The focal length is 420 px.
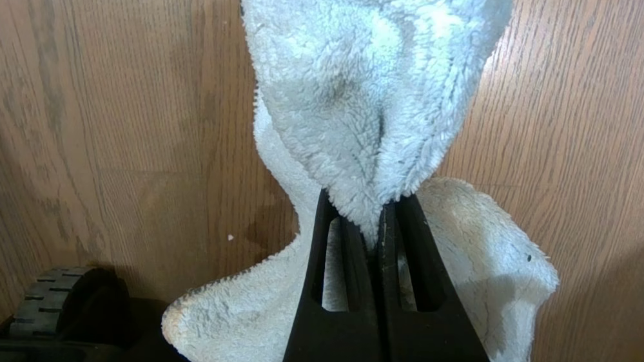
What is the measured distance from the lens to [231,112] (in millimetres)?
476

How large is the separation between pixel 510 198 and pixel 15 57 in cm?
59.2

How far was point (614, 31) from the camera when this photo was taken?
42.0cm

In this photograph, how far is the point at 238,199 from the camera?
50.9 centimetres

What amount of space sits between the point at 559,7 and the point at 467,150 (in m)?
0.172

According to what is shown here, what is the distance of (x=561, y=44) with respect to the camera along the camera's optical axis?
0.434 meters

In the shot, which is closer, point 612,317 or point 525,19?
point 525,19

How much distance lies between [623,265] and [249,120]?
0.499 meters

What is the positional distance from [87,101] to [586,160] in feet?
1.906

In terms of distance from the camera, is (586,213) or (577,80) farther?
(586,213)

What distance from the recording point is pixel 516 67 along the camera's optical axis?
0.445 meters

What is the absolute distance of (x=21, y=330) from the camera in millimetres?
426

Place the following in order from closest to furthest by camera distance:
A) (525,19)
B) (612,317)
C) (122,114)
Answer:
(525,19) → (122,114) → (612,317)

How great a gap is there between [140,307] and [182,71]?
1.072ft

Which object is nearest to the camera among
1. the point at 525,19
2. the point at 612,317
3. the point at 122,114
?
the point at 525,19

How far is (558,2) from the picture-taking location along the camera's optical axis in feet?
1.387

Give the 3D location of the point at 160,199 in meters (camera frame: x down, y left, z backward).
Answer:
(0.022, 0.202, -0.514)

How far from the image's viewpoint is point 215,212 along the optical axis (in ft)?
1.692

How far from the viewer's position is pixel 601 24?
42.0 centimetres

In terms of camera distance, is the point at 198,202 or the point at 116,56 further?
the point at 198,202

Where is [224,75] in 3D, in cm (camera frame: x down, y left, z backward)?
(-11.8, 10.9, -46.4)

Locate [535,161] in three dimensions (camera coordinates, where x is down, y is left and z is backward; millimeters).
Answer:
(-23, -247, -475)

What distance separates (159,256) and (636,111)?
0.592 m
